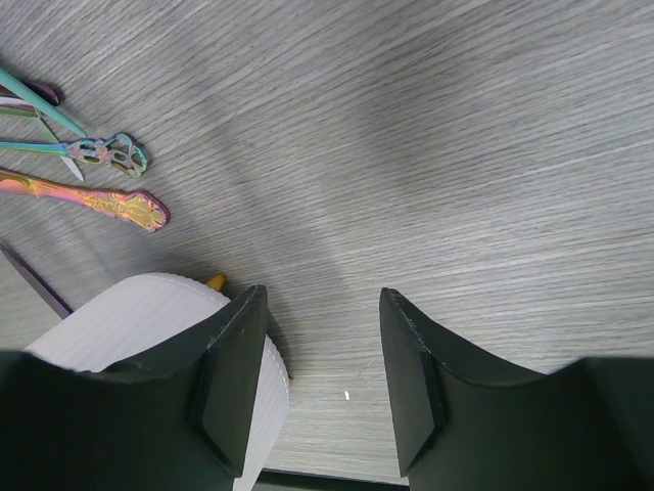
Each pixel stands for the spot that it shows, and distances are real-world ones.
| pixel (455, 258) distance from pixel (395, 262) | 2.9 centimeters |
| pixel (32, 294) camera distance | 35.4 centimeters |
| pixel (403, 305) camera range | 12.0 centimeters |
| straight-line distance pixel (32, 294) to pixel (360, 197) | 33.2 centimeters |
